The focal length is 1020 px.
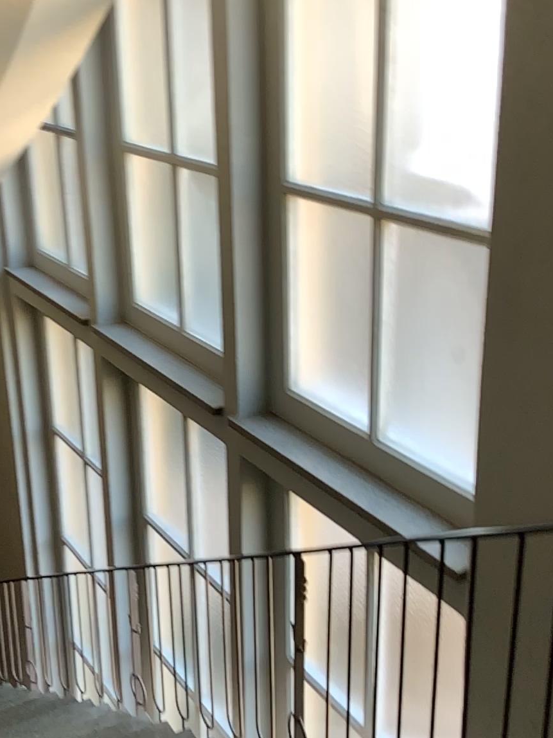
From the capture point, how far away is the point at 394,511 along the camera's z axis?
3.50 meters

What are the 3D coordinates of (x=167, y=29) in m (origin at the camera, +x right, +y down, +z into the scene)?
(-0.50, -1.56, 4.71)

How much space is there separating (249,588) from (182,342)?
1463 mm

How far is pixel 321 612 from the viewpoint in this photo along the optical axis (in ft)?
10.7

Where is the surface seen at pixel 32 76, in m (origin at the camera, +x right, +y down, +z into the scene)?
(-1.00, -1.20, 4.23)

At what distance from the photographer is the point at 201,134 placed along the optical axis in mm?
4629

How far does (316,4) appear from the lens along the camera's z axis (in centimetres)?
367

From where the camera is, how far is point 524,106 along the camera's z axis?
2.40 meters

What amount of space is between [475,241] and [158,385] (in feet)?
7.37

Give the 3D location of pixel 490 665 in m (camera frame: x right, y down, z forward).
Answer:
(0.54, 0.74, 2.54)

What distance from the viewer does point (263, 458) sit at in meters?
4.20

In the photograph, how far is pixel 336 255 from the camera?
3.78 metres

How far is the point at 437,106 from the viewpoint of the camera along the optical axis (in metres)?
3.18

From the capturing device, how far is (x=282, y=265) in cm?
407
